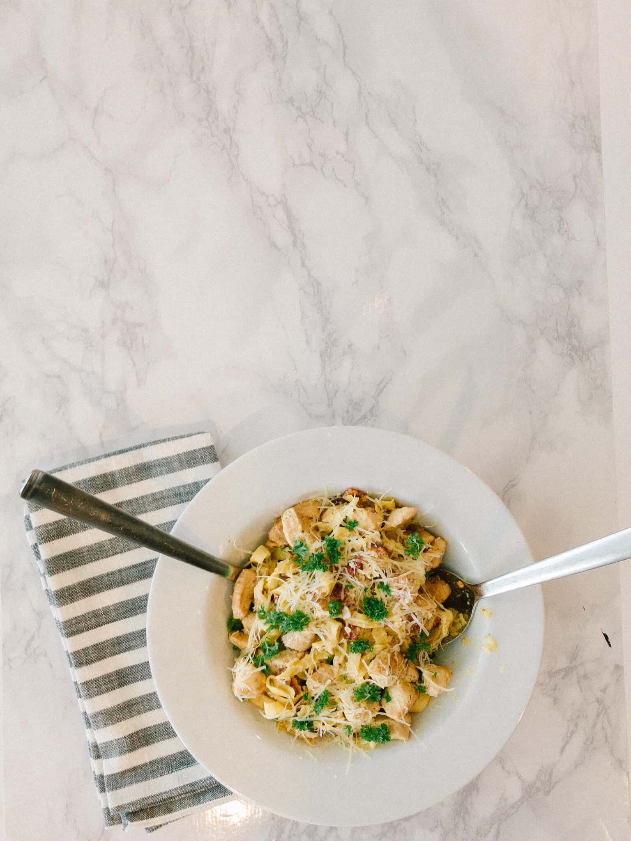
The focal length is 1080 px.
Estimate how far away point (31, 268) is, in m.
0.800
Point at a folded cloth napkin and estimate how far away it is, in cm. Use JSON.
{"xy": [119, 627], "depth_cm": 76.5}
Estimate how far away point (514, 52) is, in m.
0.823
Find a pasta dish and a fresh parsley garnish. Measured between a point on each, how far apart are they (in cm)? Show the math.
Pasta dish: pixel (343, 621), depth ≈ 70.0 cm
Fresh parsley garnish: pixel (284, 620), depth ≈ 69.1 cm
Difference across the image ≈ 3.8 cm
Depth difference = 70.0 - 69.1 = 0.9 cm
Total distance = sqrt(difference across the image^2 + depth difference^2) = sqrt(3.8^2 + 0.9^2) = 3.9 cm
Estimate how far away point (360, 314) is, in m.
0.807
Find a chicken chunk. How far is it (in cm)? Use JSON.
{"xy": [243, 593], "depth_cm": 70.8}
